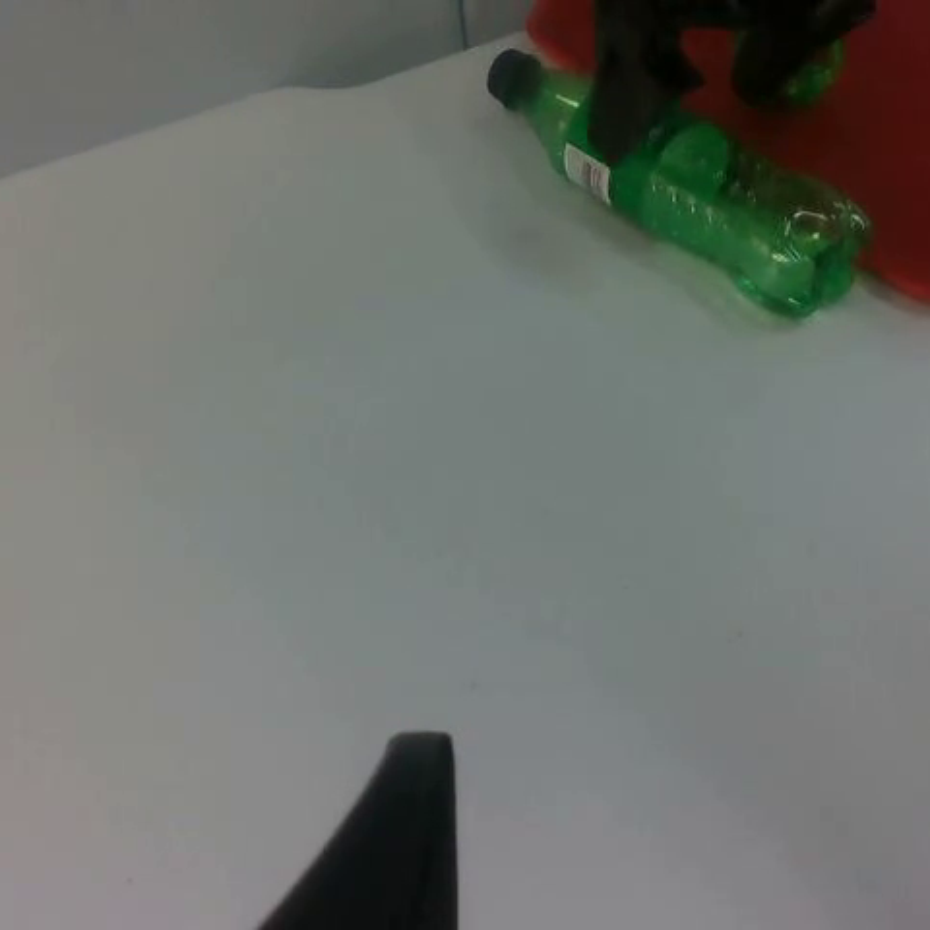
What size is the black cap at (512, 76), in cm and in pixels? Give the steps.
Real span ~ 3.0 cm
Edge pixels: (493, 96), (533, 56)
Span in the image = sqrt((533 - 493)**2 + (96 - 56)**2) = 57 px
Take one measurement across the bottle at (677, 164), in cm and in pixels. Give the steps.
Real span ~ 5.7 cm
Edge pixels: (642, 226), (702, 120)
Span in the image = sqrt((702 - 642)**2 + (226 - 120)**2) = 122 px
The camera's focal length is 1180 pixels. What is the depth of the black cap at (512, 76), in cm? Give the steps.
Depth = focal length * real span / span in the image = 1180 * 3.0 / 57 = 62.1 cm
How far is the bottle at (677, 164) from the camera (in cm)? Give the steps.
Depth = focal length * real span / span in the image = 1180 * 5.7 / 122 = 55.1 cm
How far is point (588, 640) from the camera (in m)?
0.461
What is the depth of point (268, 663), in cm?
46.7
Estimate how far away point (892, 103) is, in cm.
67.2
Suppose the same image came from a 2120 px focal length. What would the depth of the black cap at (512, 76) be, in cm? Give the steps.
Depth = focal length * real span / span in the image = 2120 * 3.0 / 57 = 111.6 cm
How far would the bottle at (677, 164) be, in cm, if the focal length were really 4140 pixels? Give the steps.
Depth = focal length * real span / span in the image = 4140 * 5.7 / 122 = 193.4 cm
